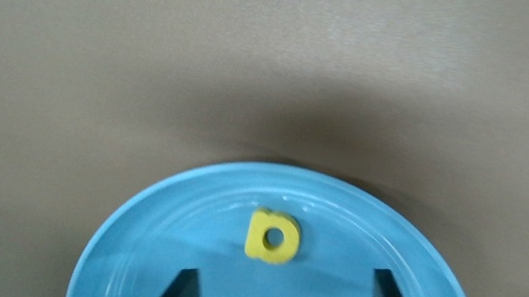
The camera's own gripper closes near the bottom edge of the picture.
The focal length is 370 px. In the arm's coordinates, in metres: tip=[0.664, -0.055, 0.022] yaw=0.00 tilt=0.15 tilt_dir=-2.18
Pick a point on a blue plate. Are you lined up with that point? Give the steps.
Blue plate: pixel (123, 235)
Where the gripper would land: (291, 263)
Offset right in the image: about -0.076 m
Offset up in the image: about 0.019 m
Image right, in the arm's axes = (cos(yaw), sin(yaw)) = (cos(0.00), sin(0.00)) = (1.000, 0.000)
Image up, in the arm's axes = (-sin(yaw), cos(yaw)) = (0.000, 1.000)
Move = offset right * image right + offset up * image up = -0.076 * (1.000, 0.000) + 0.019 * (0.000, 1.000) = (-0.076, 0.019) m
Goal = tip + move = (0.664, -0.055) + (-0.076, 0.019) = (0.588, -0.036) m
Distance to move = sqrt((-0.076)^2 + 0.019^2) = 0.078 m
Lined up (within 0.02 m)? 0.078 >= 0.02, so no
